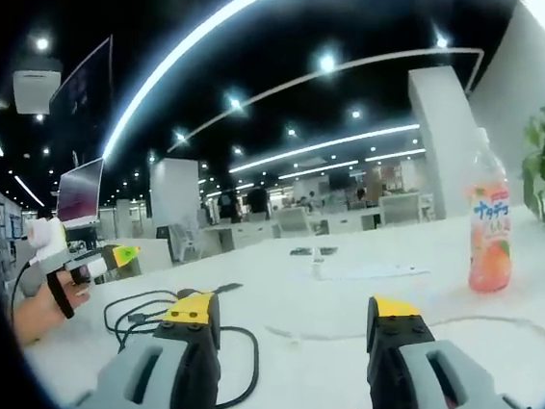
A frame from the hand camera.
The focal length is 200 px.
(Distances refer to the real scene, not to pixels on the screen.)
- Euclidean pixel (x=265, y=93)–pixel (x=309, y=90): 0.816 m.
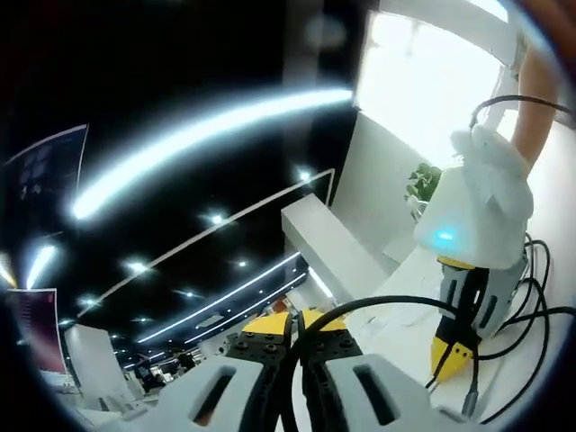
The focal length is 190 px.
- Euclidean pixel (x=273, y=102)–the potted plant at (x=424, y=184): 1.873 m.
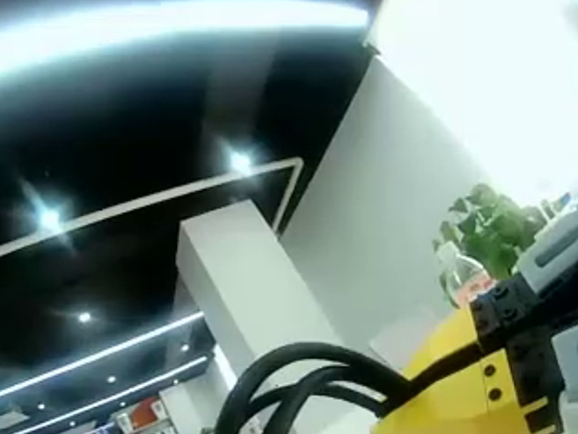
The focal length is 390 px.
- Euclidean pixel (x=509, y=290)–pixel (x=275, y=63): 2.882 m.
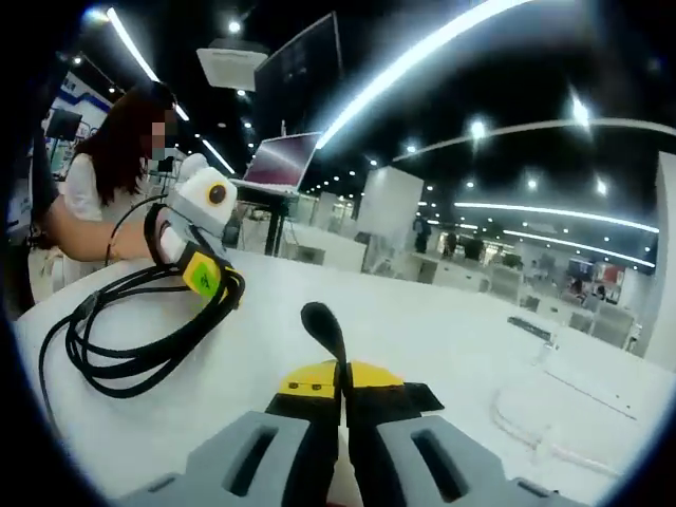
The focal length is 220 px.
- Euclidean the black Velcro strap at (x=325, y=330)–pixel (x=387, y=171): 4.734 m.
